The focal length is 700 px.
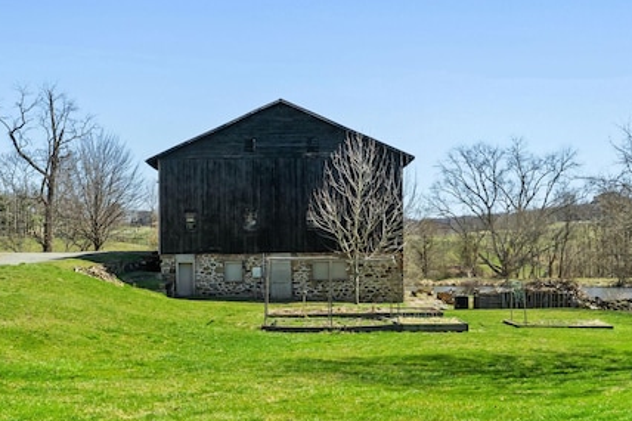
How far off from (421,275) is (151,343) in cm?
4259

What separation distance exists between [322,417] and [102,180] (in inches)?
2033

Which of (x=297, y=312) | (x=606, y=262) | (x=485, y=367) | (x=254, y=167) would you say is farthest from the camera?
(x=606, y=262)

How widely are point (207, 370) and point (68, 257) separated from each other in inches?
899

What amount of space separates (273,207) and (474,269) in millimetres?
31340

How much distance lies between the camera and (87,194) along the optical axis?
56.5 metres

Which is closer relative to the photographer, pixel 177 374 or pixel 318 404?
pixel 318 404

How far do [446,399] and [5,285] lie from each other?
1576cm

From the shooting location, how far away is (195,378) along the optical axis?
1231 cm

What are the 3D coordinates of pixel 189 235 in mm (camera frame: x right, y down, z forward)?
(-6015, 1198, 33087)

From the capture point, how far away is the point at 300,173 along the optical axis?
3328 cm

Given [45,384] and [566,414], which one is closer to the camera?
[566,414]

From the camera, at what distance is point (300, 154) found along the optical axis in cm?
3338

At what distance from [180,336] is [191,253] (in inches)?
564

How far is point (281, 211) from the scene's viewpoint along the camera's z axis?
33.2 meters

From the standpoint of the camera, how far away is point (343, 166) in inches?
1285

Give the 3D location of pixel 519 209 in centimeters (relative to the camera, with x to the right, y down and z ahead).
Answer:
(1630, -9, 5718)

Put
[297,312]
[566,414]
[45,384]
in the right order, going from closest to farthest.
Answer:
[566,414] → [45,384] → [297,312]

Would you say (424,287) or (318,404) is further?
(424,287)

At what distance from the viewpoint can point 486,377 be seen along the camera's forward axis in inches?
507

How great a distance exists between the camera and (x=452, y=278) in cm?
6008

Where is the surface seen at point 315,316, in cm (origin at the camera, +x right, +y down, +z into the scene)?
(-3, 370, 2425)

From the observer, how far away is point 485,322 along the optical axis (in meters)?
26.9
